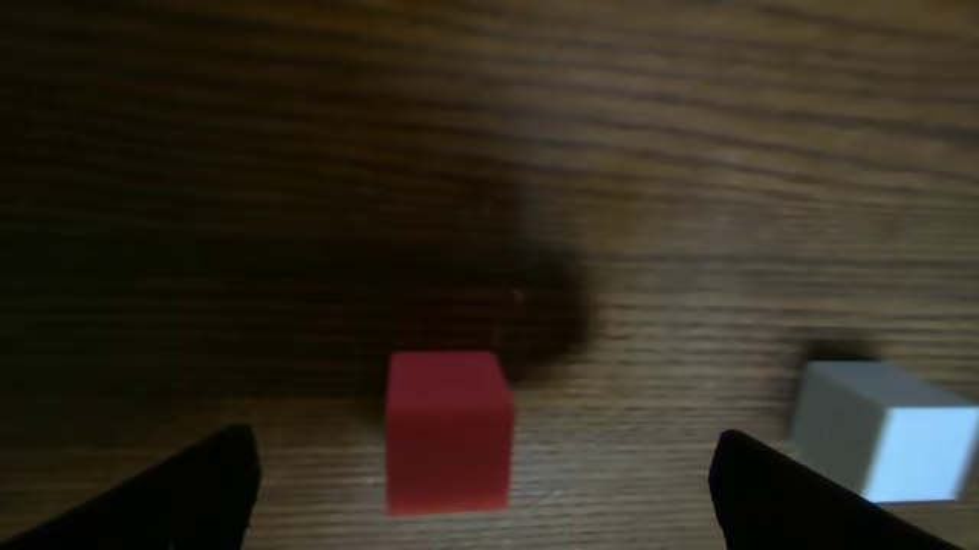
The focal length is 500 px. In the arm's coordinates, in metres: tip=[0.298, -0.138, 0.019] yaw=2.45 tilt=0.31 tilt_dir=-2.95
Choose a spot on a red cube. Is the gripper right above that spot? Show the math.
Red cube: at (445, 428)
Going straight down, the gripper lands at: (479, 459)
Offset right in the image: about -0.007 m
Offset up in the image: about 0.007 m
Image right, in the arm's axes = (cos(yaw), sin(yaw)) = (cos(2.45), sin(2.45)) = (-0.770, 0.638)
Image up, in the arm's axes = (-sin(yaw), cos(yaw)) = (-0.638, -0.770)
Move = offset right * image right + offset up * image up = -0.007 * (-0.770, 0.638) + 0.007 * (-0.638, -0.770) = (0.001, -0.010) m
Target = tip + move = (0.298, -0.138) + (0.001, -0.010) = (0.299, -0.148) m
Distance to move = sqrt(0.001^2 + (-0.010)^2) = 0.010 m
Lined up (within 0.02 m)? 0.010 < 0.02, so yes
